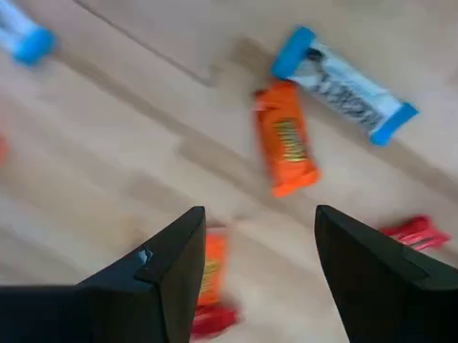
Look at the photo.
<question>how far should the hand go to the side and up or down to be in front of the orange bar seen at (287,138)
Answer in a sentence.</question>
<answer>Relative to where the gripper currently aims, the orange bar seen at (287,138) lies 2.2cm to the right and 0.2cm up.</answer>
<question>Horizontal and vertical move so the jaws point at the blue-and-white bar seen at (345,86)? Answer in a sentence.</question>
<answer>The horizontal and vertical correction to target the blue-and-white bar seen at (345,86) is 5.8cm to the right and 3.7cm up.</answer>
<question>What is the projected distance from the fingertips to the blue-and-white bar seen at (345,86) along the approach direction? Answer in a sentence.</question>
<answer>The forward distance from the fingertips along the gripper's pointing direction to the blue-and-white bar seen at (345,86) is 11.0cm.</answer>
